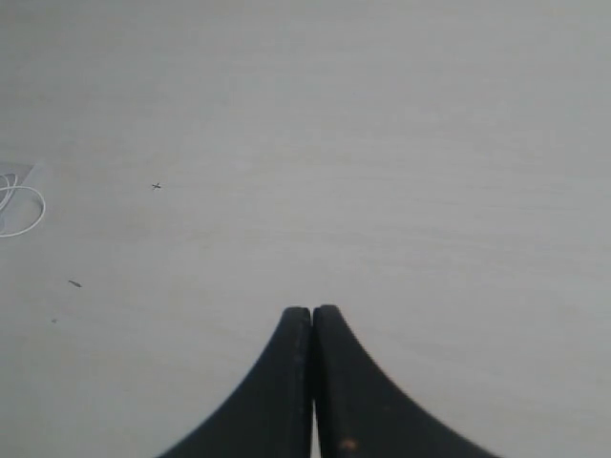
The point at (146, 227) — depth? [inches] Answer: Close to 16.7 in.
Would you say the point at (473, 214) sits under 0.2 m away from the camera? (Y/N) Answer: N
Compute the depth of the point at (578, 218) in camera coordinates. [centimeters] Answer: 36.8 cm from the camera.
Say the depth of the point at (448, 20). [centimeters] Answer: The depth is 51.3 cm.
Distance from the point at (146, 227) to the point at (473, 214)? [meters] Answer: Somewhere around 0.282 m.
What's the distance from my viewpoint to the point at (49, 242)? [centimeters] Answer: Its depth is about 43.1 cm.
